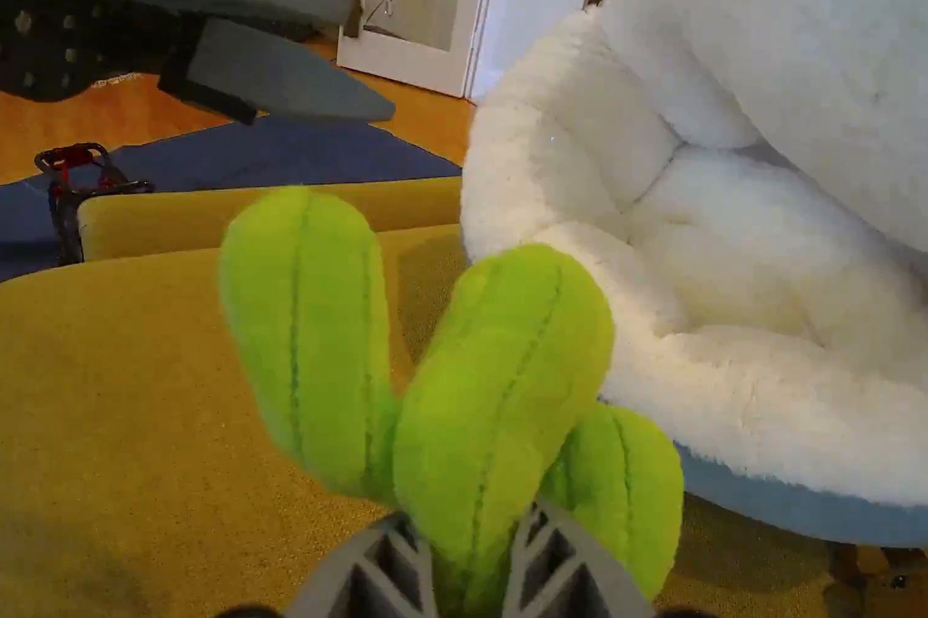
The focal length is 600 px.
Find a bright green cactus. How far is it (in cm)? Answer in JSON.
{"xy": [501, 422], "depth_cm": 9.9}
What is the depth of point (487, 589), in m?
0.100
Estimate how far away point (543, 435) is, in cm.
10.4
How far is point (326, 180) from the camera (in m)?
2.175
